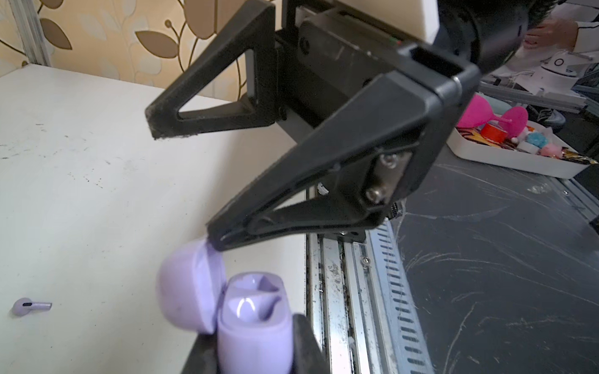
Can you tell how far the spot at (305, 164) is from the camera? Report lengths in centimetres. Roughly 9.4cm.
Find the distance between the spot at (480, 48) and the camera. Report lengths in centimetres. Roughly 15.3cm from the viewpoint.
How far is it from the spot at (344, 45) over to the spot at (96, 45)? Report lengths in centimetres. Somewhere around 80.3cm.
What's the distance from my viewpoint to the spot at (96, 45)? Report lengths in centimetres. The depth is 63.7cm.
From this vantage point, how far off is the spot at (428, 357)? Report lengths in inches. Maybe 13.3in.
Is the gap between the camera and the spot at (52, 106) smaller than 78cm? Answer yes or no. yes
